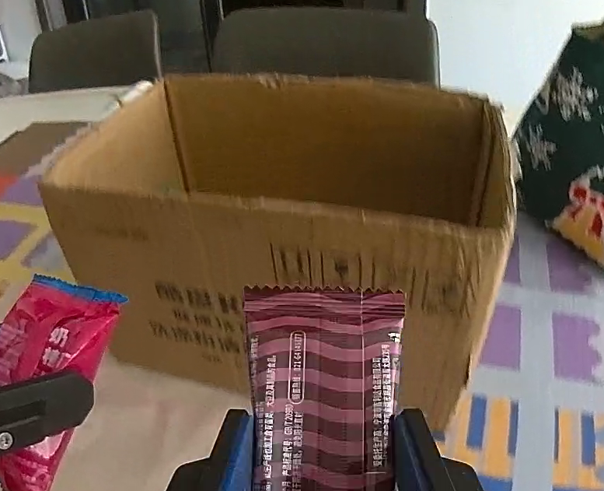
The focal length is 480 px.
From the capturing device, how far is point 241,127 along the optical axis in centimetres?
33.1

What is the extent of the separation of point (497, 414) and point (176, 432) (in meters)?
0.20

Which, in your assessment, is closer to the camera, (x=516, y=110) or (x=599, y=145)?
(x=599, y=145)

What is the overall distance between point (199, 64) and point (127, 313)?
165.2cm

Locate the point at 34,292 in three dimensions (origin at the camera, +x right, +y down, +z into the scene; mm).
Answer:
(-98, 15, 156)

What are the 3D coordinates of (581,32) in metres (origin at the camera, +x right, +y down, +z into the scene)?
(0.210, -0.170, 0.298)

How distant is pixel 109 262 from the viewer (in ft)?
0.78

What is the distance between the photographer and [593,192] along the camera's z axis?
321 mm

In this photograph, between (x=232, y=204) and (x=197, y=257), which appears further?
(x=197, y=257)

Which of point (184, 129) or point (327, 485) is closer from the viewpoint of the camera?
point (327, 485)

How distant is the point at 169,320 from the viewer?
256 mm

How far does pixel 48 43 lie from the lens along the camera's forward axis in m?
0.92

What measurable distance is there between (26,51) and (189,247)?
2.16m

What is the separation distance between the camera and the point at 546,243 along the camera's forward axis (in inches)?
15.06

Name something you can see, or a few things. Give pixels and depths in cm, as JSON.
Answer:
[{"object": "striped maroon pack", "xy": [321, 458], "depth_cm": 10.4}]

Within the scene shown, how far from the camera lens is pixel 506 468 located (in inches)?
9.28

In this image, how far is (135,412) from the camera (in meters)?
0.28

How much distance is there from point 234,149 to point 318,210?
0.18 m
